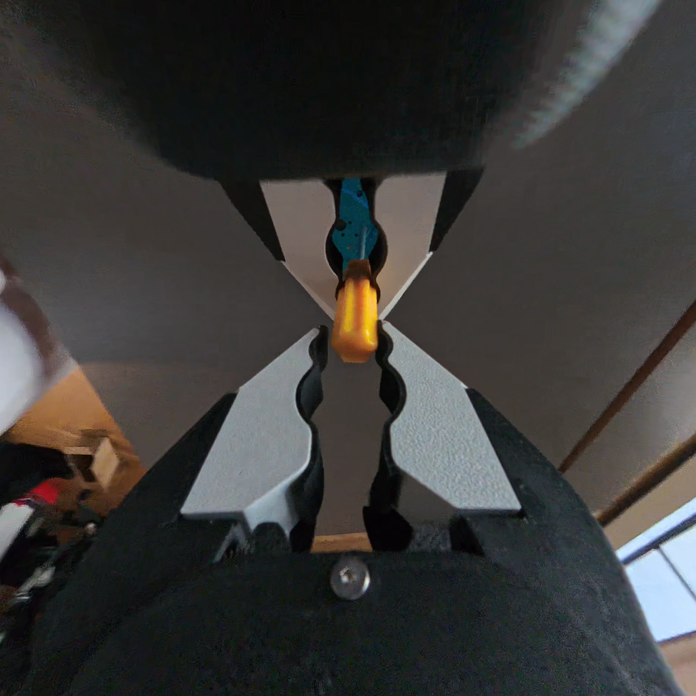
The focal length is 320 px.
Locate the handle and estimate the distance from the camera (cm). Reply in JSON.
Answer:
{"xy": [355, 333], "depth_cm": 11.6}

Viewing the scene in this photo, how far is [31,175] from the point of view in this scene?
203mm

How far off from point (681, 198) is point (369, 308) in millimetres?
289

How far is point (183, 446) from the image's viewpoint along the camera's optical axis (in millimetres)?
78

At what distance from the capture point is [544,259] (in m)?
0.265

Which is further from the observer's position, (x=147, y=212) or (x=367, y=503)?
(x=367, y=503)

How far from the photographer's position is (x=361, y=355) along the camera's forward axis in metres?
0.120

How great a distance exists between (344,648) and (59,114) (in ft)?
0.906

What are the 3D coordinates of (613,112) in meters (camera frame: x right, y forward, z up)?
(0.171, 0.205, 0.151)

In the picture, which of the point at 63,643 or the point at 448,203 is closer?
the point at 63,643

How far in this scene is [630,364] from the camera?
0.352m

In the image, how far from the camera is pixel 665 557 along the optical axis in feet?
10.638

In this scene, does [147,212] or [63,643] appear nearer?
[63,643]

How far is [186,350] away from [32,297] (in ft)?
0.424

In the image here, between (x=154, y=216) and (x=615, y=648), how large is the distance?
0.279 m

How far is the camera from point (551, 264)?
26.8 centimetres

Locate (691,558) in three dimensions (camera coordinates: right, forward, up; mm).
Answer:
(3401, 3028, -2081)

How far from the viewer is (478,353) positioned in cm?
32.3
